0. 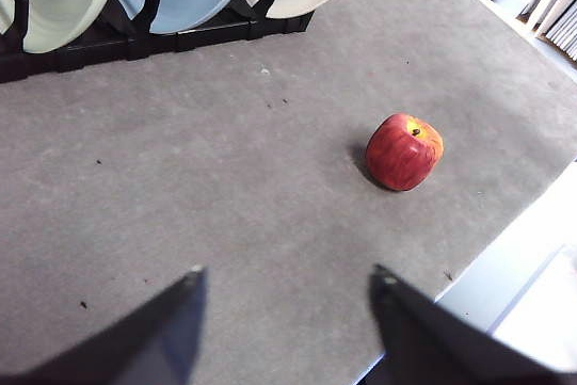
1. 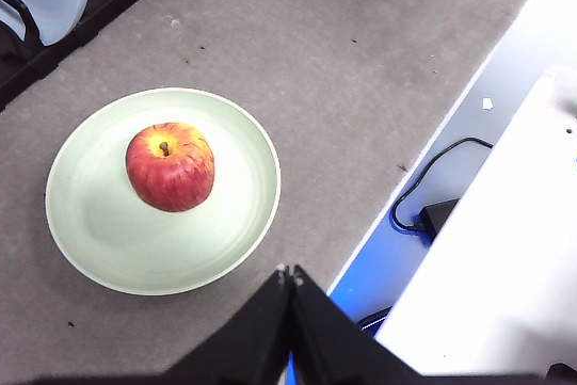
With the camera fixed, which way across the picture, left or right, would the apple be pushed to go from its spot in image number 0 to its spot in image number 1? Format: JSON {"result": "left"}
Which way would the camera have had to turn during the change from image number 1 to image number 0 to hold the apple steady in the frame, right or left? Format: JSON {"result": "right"}
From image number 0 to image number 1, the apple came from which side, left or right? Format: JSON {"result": "right"}
